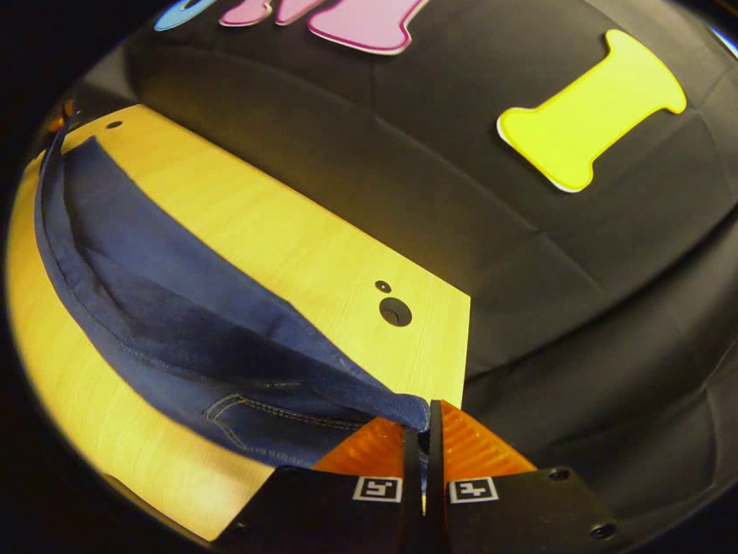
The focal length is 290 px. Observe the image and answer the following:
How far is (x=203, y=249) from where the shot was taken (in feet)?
1.013

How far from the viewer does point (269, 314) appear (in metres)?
0.303

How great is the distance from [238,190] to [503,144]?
42.5 centimetres

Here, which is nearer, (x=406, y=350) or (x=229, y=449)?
(x=229, y=449)

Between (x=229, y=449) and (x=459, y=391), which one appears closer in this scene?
(x=229, y=449)

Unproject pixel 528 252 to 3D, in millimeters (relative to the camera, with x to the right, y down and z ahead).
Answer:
(249, -44, 391)

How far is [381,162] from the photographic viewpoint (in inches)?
14.76

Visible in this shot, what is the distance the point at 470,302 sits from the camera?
1.702 ft

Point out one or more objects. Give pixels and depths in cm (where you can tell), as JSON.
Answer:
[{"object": "black cloth wall", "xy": [605, 287], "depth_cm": 37.5}, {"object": "table", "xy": [270, 225], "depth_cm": 42.2}, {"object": "jeans", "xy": [146, 304]}]

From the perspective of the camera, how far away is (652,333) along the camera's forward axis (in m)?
0.300

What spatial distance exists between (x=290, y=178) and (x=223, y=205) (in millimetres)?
133

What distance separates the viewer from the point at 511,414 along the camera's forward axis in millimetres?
502

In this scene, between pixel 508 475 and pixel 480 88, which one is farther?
pixel 480 88

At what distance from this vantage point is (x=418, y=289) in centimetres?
46.6

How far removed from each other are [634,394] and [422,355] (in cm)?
41.0

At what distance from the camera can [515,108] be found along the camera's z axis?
9.62 inches

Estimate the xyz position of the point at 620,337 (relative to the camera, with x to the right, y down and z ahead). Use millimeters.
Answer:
(461, 134, 360)

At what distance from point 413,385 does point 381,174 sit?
333 mm
